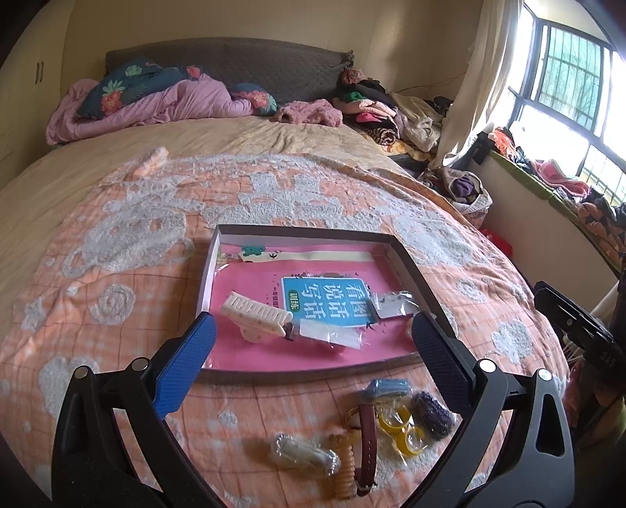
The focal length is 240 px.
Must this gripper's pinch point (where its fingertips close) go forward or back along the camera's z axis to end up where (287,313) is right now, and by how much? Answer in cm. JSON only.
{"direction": "forward", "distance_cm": 11.5}

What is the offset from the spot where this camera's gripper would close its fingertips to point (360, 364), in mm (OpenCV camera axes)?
(47, 77, 83)

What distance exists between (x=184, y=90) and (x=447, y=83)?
2.080 meters

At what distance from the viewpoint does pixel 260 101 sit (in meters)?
1.225

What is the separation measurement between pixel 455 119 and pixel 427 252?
158.8 centimetres

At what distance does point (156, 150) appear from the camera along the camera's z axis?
0.547 m

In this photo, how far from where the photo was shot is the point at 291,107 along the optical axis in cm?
129.6

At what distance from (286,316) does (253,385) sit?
0.268ft

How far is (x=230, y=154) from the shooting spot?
0.693m

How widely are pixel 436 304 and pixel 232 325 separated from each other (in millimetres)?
270

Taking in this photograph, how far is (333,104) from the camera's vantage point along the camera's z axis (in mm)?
1720

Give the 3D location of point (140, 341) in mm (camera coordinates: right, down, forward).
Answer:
(-195, 105, 208)

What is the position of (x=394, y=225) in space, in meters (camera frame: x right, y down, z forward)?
(0.187, -0.055, 0.524)

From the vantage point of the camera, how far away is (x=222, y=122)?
1074mm

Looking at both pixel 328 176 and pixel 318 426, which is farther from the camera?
pixel 328 176

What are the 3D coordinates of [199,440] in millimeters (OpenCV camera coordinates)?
(-102, 174, 149)

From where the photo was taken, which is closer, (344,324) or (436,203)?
(344,324)

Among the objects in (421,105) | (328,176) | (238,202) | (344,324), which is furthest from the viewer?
(421,105)

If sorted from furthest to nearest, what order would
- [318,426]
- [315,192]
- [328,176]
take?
[328,176] → [315,192] → [318,426]

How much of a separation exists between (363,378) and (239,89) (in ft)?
5.033

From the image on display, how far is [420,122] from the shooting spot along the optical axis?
1441 millimetres

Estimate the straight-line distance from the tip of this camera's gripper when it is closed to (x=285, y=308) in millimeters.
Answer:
170

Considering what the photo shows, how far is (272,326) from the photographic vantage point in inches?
9.08

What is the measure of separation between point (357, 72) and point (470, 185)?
4.101 feet

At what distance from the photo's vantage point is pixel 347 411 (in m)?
0.206

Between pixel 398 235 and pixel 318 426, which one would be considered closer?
pixel 318 426

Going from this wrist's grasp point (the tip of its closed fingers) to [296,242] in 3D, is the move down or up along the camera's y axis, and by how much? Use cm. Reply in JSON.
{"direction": "up", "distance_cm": 4.6}
